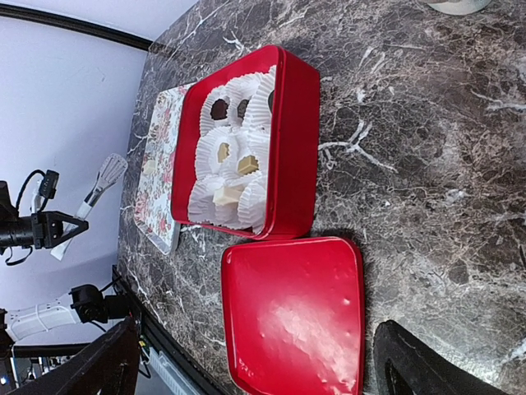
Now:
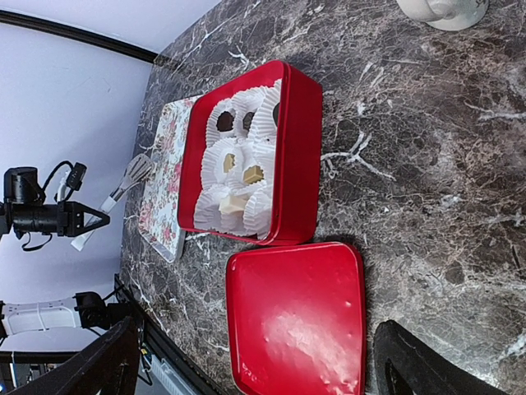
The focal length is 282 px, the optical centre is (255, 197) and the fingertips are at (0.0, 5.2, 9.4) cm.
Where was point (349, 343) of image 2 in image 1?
[347, 342]
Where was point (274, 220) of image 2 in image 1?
[269, 214]
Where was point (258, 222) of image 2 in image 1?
[253, 214]
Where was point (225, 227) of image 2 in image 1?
[220, 219]
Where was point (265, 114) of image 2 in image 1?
[260, 102]
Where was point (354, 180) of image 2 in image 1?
[353, 171]
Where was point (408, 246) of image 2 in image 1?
[410, 242]
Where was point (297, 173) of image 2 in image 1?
[293, 164]
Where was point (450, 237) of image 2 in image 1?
[455, 234]
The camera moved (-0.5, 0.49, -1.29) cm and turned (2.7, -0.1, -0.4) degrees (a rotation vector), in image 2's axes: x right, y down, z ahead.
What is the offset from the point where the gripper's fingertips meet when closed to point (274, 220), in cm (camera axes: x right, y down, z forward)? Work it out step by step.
In image 1: (269, 214)
Lens distortion: small
Corrected for the turn = (269, 214) rotated by (-2.7, 0.1, 0.4) degrees = (269, 227)
Disparity in y = 227 - 220 = 7 px, too small to triangulate
Estimated depth ≈ 23.6 cm
Right of the camera = (x - centre x) * depth / focal length = (274 - 255) * 23.6 / 282 = 1.6 cm
Down from the camera = (y - centre y) * depth / focal length = (220 - 197) * 23.6 / 282 = 1.9 cm
From the fingertips = (right, down, depth) - fingertips = (1.6, 1.9, 23.6) - (0.0, 5.2, 9.4) = (1.6, -3.3, 14.2) cm
Is that point where the fingertips would close? no
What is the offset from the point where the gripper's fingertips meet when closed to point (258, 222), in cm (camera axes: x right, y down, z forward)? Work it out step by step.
In image 1: (253, 214)
Lens distortion: small
Corrected for the turn = (253, 214) rotated by (-2.7, 0.1, 0.4) degrees = (253, 227)
Disparity in x = 253 - 258 = -5 px, too small to triangulate
Estimated depth ≈ 30.1 cm
Right of the camera = (x - centre x) * depth / focal length = (258 - 255) * 30.1 / 282 = 0.3 cm
Down from the camera = (y - centre y) * depth / focal length = (222 - 197) * 30.1 / 282 = 2.7 cm
From the fingertips = (right, down, depth) - fingertips = (0.3, 2.7, 30.1) - (0.0, 5.2, 9.4) = (0.3, -2.5, 20.7) cm
Is that point where the fingertips would close? no
